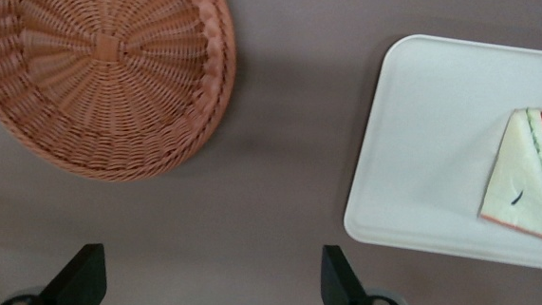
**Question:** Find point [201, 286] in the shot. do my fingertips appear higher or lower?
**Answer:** In the shot, the fingertips appear higher than point [201, 286].

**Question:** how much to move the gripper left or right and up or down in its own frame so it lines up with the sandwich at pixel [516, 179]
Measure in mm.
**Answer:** The gripper should go 315 millimetres right and 39 millimetres down.

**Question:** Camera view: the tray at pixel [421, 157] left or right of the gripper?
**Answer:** Easy: right.

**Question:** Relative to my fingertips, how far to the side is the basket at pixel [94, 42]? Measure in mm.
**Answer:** Something like 156 millimetres left.

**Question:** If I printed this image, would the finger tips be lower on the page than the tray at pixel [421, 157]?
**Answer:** Yes.

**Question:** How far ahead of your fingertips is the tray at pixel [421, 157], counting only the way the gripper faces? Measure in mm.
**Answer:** Close to 278 millimetres.

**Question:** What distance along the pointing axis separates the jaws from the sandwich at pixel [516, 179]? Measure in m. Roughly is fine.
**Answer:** Around 0.23 metres to go.

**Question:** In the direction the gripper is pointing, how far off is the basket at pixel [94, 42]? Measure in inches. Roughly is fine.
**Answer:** 11 inches more.

